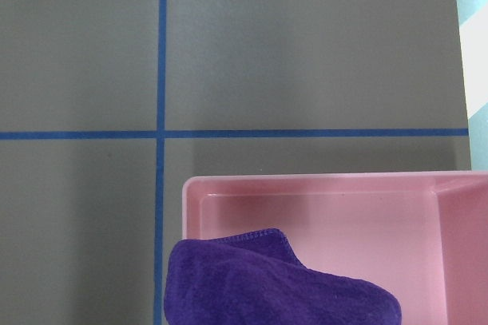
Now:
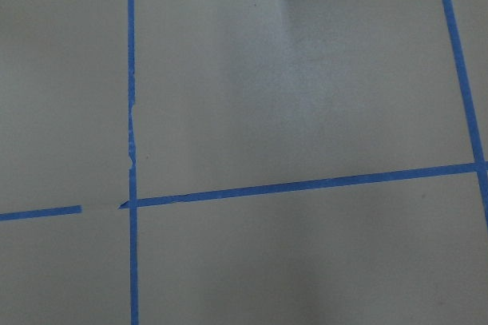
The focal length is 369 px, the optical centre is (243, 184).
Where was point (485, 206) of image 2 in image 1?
[157, 167]
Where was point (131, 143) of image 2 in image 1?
out of view
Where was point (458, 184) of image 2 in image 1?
[139, 146]
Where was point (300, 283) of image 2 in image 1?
out of view
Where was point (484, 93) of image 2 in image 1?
[175, 72]
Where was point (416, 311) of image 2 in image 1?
[87, 250]
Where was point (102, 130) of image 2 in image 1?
out of view
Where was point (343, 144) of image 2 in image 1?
[50, 101]
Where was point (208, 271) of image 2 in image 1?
out of view
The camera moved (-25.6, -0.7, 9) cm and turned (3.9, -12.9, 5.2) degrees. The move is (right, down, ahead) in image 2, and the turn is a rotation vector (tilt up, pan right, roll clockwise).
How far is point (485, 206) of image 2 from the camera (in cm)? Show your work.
Same point in image 1: (157, 167)
Lens distortion: small
With the camera's turn undone = (157, 167) rotated by (-3.9, 12.9, -5.2) degrees = (242, 196)
Parallax in x = 242 - 485 = -243 px
Pixels from centre = 242 - 243 = -1 px
Depth = (focal length · move right - pixels from centre · move ahead) / parallax = (369 · (-25.6) - (-1) · 9) / (-243) = (-9446.4 - (-9)) / (-243) = -9437.4 / (-243) = 38.8 cm
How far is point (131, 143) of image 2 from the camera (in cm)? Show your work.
Same point in image 1: out of view, so can't triangulate
Depth by eye ≈ 47.7 cm
